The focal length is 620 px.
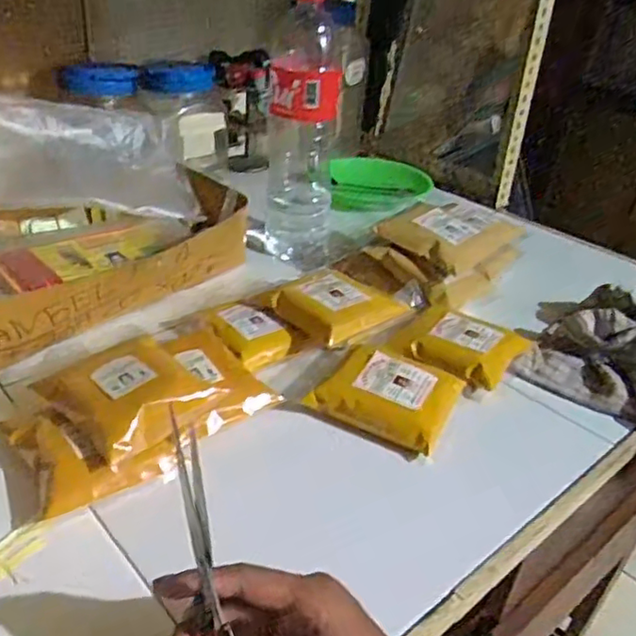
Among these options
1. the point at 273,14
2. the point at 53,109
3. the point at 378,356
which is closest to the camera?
the point at 378,356

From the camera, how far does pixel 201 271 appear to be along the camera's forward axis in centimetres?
73.2

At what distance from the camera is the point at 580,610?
3.739 ft

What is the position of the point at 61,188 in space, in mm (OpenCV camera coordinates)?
(-299, -150, 724)

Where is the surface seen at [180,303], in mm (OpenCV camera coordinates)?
(-159, -16, 716)

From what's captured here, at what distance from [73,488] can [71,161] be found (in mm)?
437

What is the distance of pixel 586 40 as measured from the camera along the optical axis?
88.4 centimetres

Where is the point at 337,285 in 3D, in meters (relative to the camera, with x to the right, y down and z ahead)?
(0.020, -0.033, 0.659)

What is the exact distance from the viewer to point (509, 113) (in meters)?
1.014

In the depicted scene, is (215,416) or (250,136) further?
(250,136)

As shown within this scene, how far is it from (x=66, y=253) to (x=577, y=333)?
550mm

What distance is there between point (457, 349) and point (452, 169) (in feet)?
1.994

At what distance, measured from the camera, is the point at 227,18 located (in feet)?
3.177

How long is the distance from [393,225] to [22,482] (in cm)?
51.2

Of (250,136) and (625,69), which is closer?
(625,69)

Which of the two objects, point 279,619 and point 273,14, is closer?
point 279,619

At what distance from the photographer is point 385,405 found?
1.758ft

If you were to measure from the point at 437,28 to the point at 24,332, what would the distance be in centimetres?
88.7

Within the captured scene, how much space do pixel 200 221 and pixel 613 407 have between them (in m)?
0.522

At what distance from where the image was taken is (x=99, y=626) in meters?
0.373

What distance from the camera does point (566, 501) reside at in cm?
50.6

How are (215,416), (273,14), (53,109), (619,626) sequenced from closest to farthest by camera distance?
1. (215,416)
2. (53,109)
3. (273,14)
4. (619,626)

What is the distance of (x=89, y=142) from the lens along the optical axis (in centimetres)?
75.5
